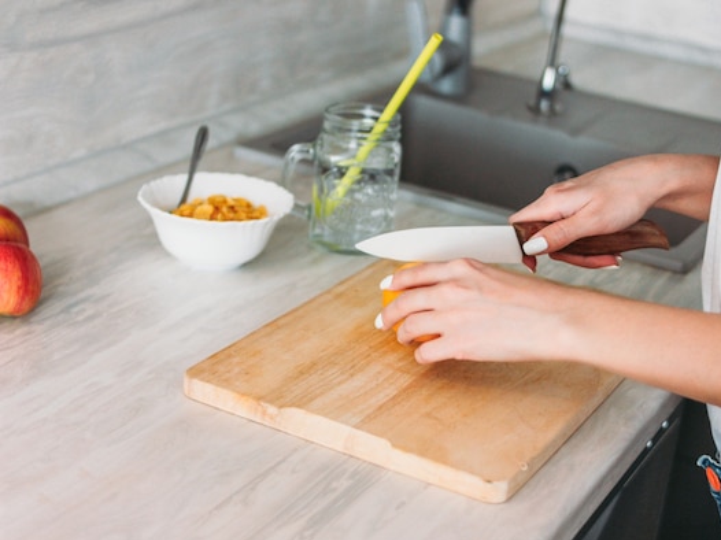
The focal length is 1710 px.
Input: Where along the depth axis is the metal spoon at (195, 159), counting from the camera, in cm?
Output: It's 162.3 centimeters away.
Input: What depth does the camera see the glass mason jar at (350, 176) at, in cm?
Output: That's 162.9 centimeters.
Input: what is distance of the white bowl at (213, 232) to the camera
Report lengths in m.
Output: Maybe 1.523 meters.
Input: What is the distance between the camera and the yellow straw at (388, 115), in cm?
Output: 163.1 centimeters or so.
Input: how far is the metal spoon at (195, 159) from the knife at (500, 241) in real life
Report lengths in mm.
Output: Straight line: 325 millimeters.
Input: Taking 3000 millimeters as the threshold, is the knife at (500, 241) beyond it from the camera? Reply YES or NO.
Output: NO
